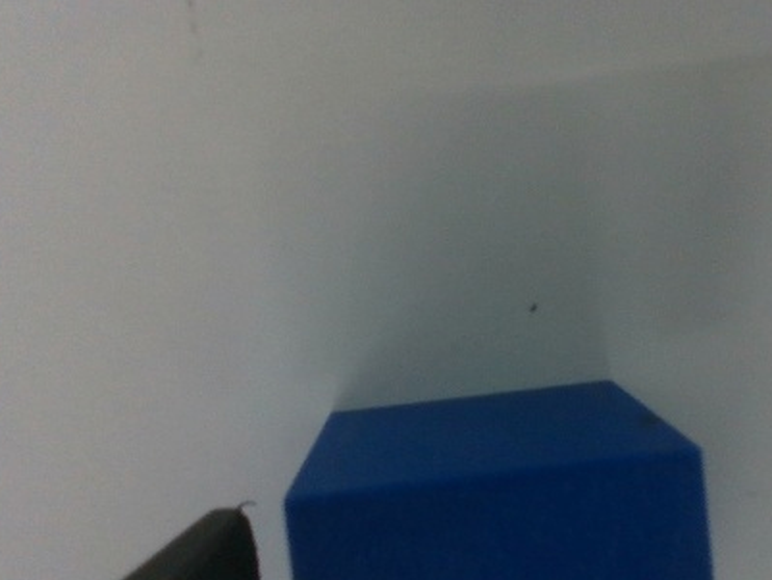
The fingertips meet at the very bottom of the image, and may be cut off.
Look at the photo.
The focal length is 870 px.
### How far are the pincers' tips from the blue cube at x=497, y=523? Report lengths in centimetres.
0.8 centimetres.

